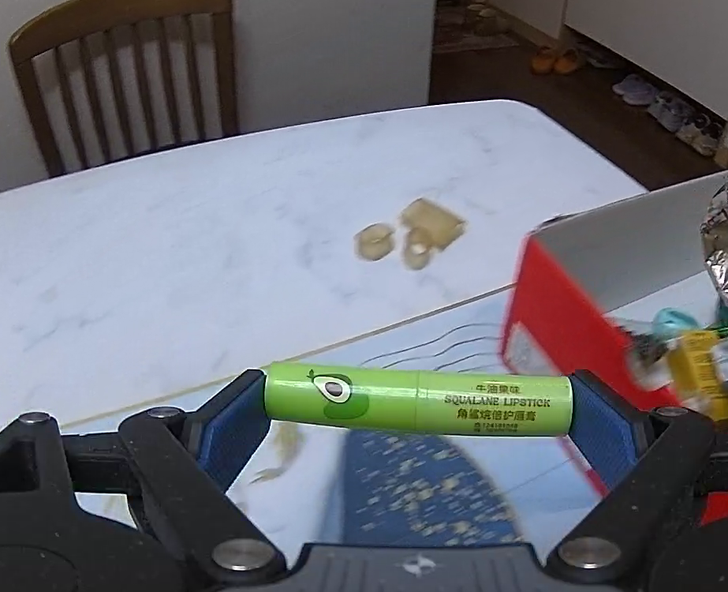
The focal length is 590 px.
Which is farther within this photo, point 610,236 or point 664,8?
point 664,8

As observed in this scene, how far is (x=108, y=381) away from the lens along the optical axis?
0.38 metres

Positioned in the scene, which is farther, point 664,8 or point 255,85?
point 664,8

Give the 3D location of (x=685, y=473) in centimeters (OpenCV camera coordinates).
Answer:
(4.7, 2.8, 7.5)

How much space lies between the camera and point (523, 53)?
2597mm

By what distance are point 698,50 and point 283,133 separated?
193.4 centimetres

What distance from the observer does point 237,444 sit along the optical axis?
12.4cm

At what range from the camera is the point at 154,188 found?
1.756 feet

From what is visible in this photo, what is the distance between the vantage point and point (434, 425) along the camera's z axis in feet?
0.47

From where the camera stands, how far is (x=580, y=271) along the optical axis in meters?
0.37

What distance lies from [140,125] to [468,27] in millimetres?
2135

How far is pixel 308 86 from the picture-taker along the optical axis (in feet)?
4.32

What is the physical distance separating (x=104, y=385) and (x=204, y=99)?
3.053 feet

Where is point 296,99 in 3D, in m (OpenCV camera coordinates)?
(-0.165, -0.457, 1.327)

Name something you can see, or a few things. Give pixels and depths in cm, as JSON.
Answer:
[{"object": "green lipstick tube", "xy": [420, 402], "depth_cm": 14.1}, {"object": "wooden chair", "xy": [128, 69], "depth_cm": 106.3}, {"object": "white marble table", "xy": [109, 226], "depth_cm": 49.4}]

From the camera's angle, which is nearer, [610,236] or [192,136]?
[610,236]

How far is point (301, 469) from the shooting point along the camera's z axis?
0.34 meters

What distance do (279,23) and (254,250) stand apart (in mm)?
897
